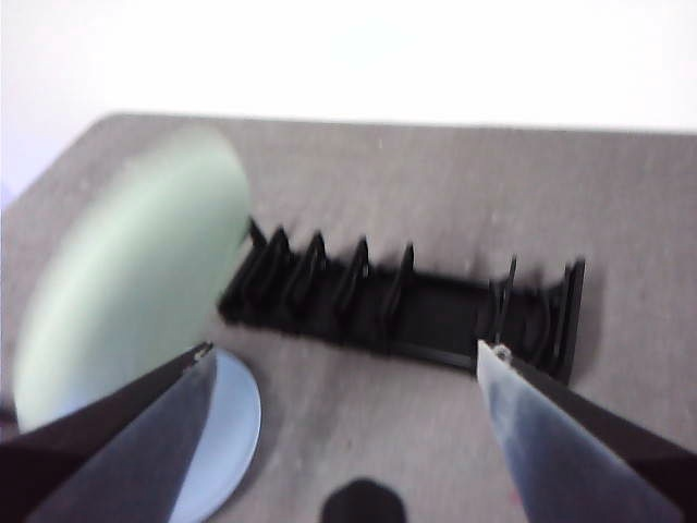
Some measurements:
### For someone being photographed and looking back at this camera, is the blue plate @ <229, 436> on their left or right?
right

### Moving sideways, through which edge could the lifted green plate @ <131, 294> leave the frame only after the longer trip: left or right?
right

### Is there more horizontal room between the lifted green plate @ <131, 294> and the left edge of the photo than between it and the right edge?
no

